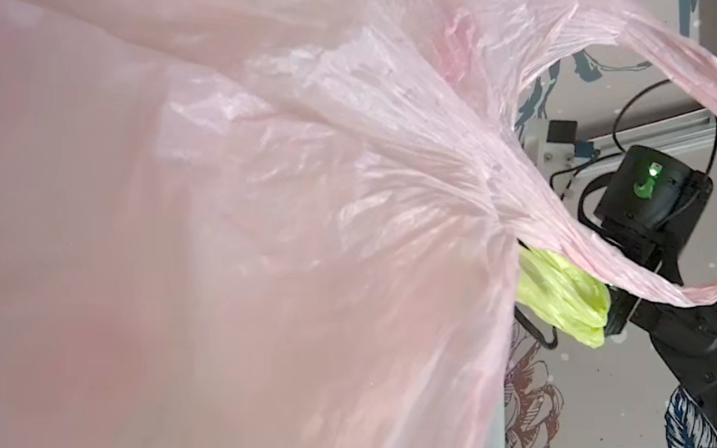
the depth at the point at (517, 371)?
34.2in

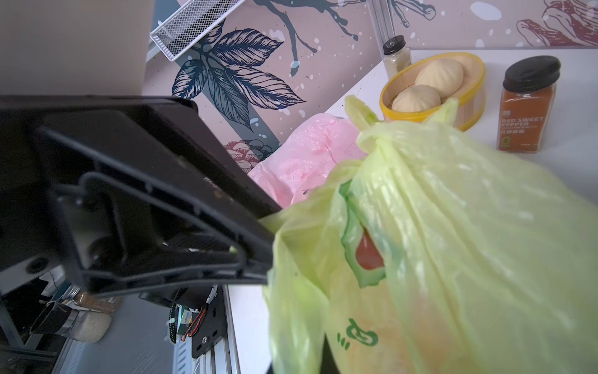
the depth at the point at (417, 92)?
14.2in

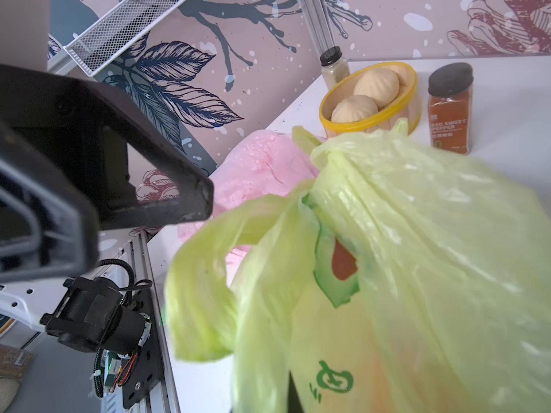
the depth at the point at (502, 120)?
14.0in

